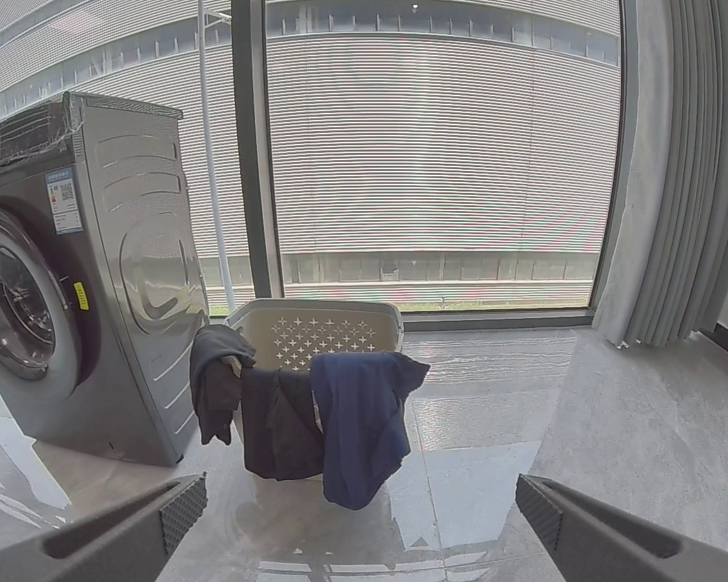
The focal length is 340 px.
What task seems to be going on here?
The gripper seems to be handling laundry.
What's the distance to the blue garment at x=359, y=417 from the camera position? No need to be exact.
535 mm
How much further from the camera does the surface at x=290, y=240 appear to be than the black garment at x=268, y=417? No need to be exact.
737 mm
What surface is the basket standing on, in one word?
Floor
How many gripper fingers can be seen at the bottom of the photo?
Two fingers
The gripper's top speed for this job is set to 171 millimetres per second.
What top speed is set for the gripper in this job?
The top speed is set to 171 millimetres per second.
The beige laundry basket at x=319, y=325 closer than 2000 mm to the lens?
yes
